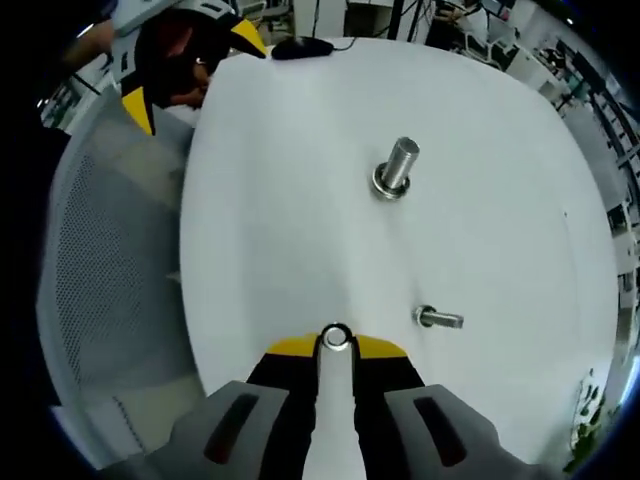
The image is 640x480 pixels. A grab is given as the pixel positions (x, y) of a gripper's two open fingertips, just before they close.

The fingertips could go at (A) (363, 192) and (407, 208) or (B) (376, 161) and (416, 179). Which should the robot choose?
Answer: B

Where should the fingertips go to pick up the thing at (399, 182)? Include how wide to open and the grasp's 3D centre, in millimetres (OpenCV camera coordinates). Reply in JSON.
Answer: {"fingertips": [[378, 156], [415, 182]], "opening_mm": 37, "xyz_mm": [57, -62, 159]}

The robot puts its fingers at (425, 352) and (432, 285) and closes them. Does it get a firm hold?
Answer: Yes

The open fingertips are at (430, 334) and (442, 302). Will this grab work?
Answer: Yes

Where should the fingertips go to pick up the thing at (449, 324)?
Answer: [[422, 337], [453, 300]]

